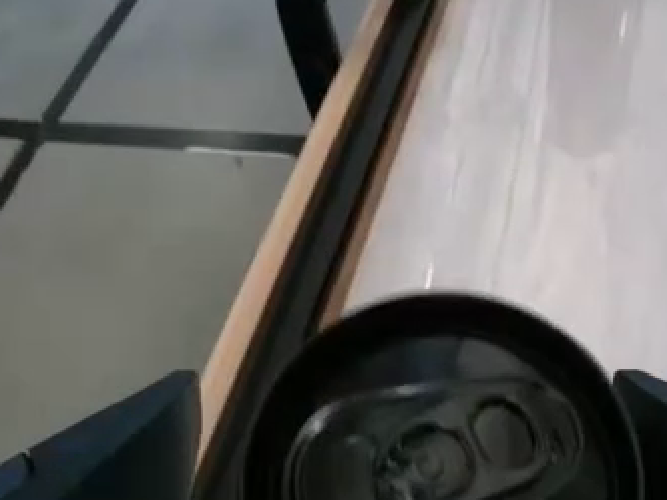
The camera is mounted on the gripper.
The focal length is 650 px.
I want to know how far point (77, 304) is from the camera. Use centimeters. 136.4 cm from the camera.
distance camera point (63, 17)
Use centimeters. Close to 200.6 cm.
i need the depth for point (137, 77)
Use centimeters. About 174.8 cm.
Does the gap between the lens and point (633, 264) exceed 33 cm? No.
